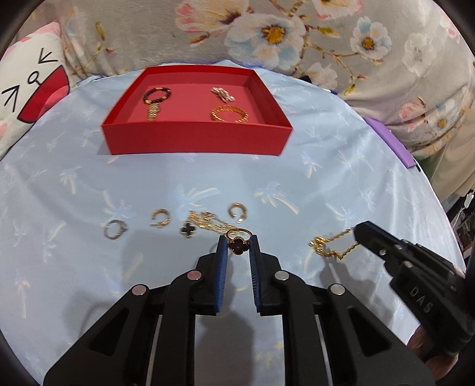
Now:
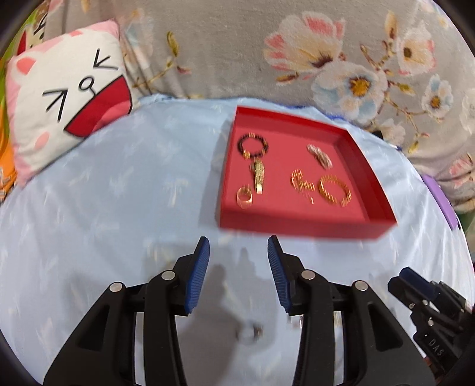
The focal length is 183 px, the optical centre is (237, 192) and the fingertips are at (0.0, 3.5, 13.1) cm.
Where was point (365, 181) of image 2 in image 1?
[265, 103]
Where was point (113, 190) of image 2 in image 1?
[48, 148]
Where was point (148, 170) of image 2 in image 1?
[73, 129]
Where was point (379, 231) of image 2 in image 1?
[280, 142]
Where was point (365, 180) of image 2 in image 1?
[265, 103]
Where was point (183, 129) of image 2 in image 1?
[105, 95]
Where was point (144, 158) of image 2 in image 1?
[72, 122]
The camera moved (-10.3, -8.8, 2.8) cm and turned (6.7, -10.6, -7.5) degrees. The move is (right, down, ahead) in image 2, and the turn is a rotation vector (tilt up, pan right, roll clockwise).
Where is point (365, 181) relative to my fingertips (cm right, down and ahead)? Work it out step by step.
In image 1: (265, 103)
Lens distortion: too large to triangulate
Estimated depth ≈ 26.2 cm
Right of the camera ≈ 22.3 cm
Down from the camera ≈ -2.0 cm
Offset = (right, down, depth) - fingertips = (22.3, -2.0, 26.2) - (0.0, 3.5, 13.1) = (22.3, -5.5, 13.1) cm
Between the fingers? no
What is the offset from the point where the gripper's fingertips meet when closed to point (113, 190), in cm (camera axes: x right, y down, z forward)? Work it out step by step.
In image 1: (48, 148)
Lens distortion: too large to triangulate
Estimated depth ≈ 21.4 cm
Right of the camera ≈ -17.5 cm
Down from the camera ≈ -0.3 cm
Offset = (right, down, depth) - fingertips = (-17.5, -0.3, 21.4) - (0.0, 3.5, 13.1) = (-17.5, -3.8, 8.3) cm
Between the fingers? no
